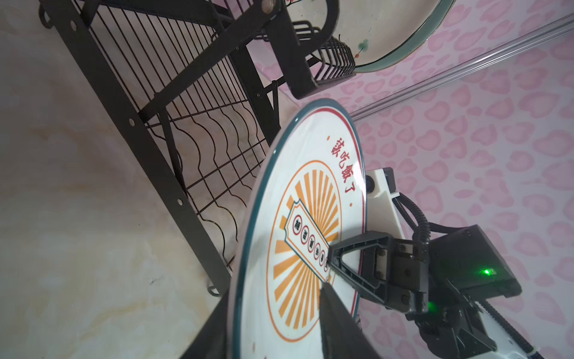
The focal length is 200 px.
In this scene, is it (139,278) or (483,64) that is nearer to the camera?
(139,278)

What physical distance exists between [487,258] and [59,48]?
0.517 metres

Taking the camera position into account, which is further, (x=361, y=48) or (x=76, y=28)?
(x=361, y=48)

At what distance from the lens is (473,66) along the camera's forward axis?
2.152 ft

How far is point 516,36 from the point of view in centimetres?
60.6

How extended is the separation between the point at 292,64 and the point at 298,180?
70 millimetres

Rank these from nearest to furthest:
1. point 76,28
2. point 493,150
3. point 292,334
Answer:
point 292,334 → point 76,28 → point 493,150

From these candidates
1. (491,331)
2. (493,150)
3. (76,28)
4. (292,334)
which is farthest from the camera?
(493,150)

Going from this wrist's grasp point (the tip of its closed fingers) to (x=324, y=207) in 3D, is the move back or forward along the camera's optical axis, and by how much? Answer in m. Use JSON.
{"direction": "forward", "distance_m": 0.072}

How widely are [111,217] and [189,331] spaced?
170mm

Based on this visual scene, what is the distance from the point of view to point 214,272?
0.271m

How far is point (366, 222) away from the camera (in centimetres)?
23.8

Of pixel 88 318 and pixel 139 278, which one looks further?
pixel 139 278

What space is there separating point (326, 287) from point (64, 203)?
26.4 cm

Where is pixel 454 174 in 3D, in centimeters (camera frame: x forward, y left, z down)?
(66.3, -57.8, -1.4)

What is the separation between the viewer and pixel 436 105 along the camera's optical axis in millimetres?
717

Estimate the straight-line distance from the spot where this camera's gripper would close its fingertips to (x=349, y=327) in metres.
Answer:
0.037

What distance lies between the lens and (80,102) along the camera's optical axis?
0.754 ft

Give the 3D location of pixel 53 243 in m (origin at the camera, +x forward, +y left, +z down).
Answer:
(0.189, 0.215, 0.057)

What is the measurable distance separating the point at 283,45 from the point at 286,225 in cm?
10.5

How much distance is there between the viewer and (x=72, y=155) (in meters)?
0.214

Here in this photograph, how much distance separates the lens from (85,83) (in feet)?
0.780

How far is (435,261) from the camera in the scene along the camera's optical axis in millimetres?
242

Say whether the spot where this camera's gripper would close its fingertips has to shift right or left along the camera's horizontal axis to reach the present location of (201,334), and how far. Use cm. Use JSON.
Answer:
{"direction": "left", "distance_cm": 2.5}

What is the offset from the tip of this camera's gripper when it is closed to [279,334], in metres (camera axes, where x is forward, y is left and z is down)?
(0.012, 0.000, 0.027)

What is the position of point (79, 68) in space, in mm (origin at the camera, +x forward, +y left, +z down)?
(237, 237, -123)

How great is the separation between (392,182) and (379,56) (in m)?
0.153
